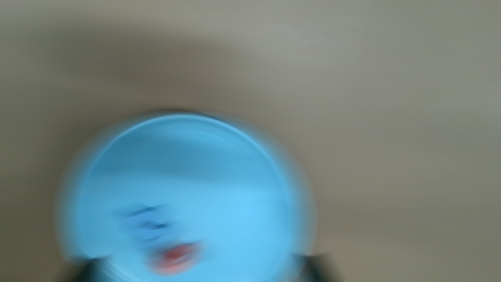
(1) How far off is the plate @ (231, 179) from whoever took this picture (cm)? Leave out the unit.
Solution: 28.8
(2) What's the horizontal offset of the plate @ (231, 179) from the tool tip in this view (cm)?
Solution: right: 1.8
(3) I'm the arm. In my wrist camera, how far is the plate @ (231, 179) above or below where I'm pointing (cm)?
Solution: up: 0.9
